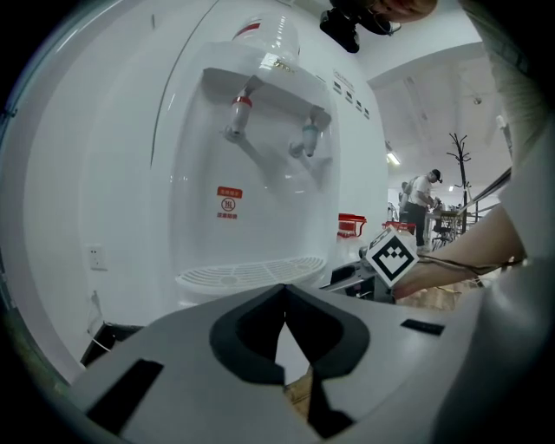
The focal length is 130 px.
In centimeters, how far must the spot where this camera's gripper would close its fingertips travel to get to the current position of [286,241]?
11.6

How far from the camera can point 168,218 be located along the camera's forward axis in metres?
0.121

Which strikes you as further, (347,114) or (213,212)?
(347,114)

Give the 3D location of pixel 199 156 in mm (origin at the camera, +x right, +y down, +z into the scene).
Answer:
(-108, -88, 148)

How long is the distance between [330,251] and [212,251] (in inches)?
8.53

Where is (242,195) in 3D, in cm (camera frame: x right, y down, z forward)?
(-5.4, -3.9, 18.5)

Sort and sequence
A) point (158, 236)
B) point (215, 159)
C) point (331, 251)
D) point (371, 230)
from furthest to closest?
point (371, 230)
point (331, 251)
point (215, 159)
point (158, 236)

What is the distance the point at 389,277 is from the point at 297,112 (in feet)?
1.085

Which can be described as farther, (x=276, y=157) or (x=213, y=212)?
(x=276, y=157)

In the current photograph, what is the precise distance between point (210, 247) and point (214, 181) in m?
0.092

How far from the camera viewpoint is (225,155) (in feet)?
0.550

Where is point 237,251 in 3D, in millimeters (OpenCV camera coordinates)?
(-63, 43, 186)

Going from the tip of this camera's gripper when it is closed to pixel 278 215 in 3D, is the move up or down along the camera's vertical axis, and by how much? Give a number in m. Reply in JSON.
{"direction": "up", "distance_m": 0.065}

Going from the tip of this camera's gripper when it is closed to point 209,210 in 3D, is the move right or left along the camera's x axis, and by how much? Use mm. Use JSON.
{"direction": "left", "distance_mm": 103}

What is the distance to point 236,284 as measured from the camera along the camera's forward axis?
0.148 metres

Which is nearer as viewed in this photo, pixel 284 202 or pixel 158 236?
pixel 158 236

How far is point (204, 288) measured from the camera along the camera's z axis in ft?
0.428

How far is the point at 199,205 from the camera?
158 mm

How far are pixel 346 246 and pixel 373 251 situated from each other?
25.9cm

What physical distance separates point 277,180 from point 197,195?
0.402 feet

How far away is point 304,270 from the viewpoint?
0.200 m

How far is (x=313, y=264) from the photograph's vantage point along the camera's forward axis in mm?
220

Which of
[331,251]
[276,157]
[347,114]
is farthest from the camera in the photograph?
[347,114]

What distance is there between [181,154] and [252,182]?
0.104 meters

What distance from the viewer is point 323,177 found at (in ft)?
0.798

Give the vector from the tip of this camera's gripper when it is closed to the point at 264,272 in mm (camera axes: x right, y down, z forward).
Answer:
(-29, 19, 71)

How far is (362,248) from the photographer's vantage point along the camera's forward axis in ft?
0.805
